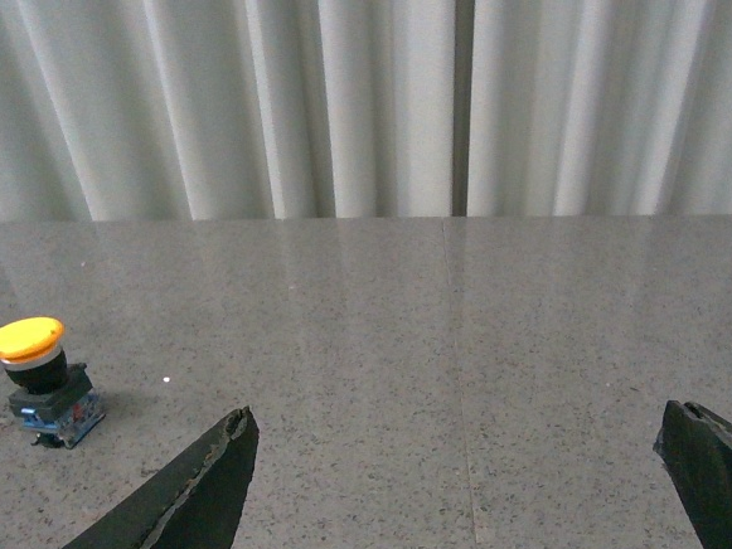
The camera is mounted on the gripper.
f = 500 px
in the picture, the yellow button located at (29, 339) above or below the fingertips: above
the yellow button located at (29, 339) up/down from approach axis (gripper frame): down by 0.09 m
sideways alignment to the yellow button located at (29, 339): left by 0.22 m
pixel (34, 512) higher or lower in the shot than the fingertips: lower
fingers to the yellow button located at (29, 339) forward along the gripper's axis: 0.16 m
